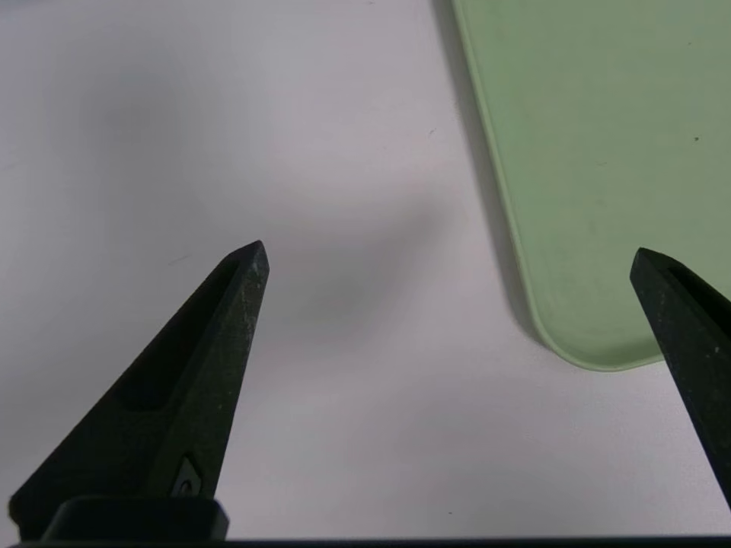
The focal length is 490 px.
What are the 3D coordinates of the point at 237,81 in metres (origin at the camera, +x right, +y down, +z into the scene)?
(-0.057, -0.086, 0.225)

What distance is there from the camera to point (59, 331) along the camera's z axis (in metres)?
0.246

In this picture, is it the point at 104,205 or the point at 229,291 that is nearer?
the point at 229,291

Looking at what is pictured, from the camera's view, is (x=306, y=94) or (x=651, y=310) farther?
(x=306, y=94)

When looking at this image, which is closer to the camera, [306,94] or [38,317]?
[306,94]

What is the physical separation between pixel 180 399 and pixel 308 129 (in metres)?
0.167

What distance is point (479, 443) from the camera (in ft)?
0.735

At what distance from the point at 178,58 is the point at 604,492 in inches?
10.95

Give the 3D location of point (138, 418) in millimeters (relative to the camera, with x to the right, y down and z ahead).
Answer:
(-33, 21, 75)

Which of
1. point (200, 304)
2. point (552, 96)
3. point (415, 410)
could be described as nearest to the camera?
point (200, 304)

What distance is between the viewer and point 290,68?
0.221 meters

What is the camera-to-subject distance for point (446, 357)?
0.730 feet

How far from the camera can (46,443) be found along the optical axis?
9.91 inches

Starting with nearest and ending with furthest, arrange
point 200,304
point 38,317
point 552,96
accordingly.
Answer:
1. point 200,304
2. point 552,96
3. point 38,317

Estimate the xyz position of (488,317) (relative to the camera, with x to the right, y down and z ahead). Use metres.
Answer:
(0.056, 0.020, 0.219)

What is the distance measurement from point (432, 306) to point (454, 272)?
0.018 metres

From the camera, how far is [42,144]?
0.785 ft

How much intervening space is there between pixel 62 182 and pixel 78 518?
220 millimetres

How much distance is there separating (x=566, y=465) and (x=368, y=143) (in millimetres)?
174

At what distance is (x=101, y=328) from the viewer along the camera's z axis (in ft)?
0.797

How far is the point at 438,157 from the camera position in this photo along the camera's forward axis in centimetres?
21.6

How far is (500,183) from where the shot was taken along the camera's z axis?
0.210 meters

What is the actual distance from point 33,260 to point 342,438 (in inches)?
6.60
